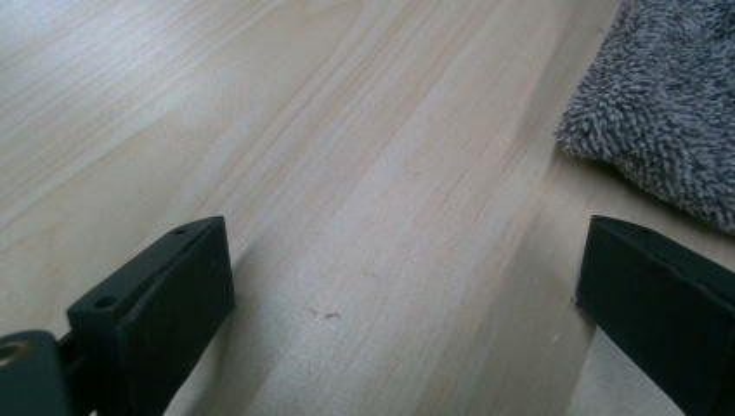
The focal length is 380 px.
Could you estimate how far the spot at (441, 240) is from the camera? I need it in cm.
about 10.8 centimeters
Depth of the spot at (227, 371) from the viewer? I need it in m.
about 0.092 meters
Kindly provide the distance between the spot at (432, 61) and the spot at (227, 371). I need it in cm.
about 12.2 centimeters
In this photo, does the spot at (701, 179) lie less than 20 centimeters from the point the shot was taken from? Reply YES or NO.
YES
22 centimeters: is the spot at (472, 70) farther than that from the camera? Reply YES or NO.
NO
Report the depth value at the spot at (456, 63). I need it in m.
about 0.140 meters
